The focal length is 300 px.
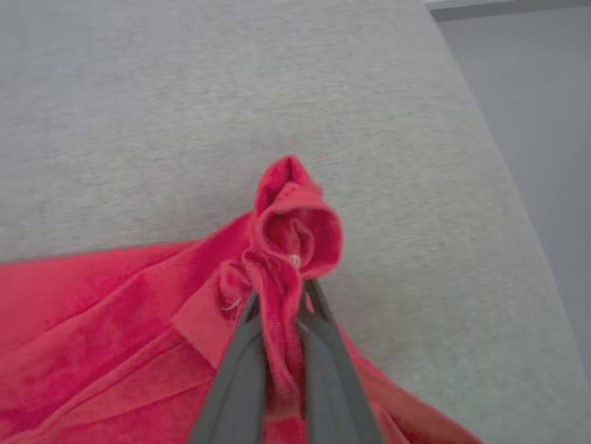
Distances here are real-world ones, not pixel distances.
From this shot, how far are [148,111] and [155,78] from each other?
0.105 feet

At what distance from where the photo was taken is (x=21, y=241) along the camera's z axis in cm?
16.7

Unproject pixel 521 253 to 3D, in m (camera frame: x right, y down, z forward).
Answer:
(0.145, 0.020, 0.201)

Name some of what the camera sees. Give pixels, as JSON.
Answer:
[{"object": "garment", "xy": [295, 222]}]

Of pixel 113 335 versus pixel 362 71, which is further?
pixel 362 71

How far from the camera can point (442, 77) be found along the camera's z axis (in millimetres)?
242

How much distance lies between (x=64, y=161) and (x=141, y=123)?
0.179 ft

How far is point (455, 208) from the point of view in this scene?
0.661 feet

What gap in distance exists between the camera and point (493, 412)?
167 mm

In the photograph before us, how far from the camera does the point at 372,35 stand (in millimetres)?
256

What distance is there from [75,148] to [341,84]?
0.19 metres

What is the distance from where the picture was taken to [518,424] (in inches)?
6.57

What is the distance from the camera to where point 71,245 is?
169 mm

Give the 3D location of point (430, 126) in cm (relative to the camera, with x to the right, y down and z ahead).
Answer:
(9.6, -6.8, 22.2)

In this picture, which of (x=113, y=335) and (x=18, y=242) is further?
(x=18, y=242)

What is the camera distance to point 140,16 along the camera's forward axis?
0.24m

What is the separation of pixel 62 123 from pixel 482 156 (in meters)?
0.29
